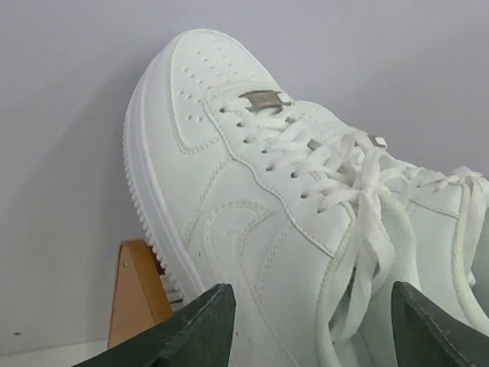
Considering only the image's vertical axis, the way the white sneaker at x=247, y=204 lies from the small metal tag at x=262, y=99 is down.
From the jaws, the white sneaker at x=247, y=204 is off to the left as seen in the photo.
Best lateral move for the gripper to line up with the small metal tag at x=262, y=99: left.
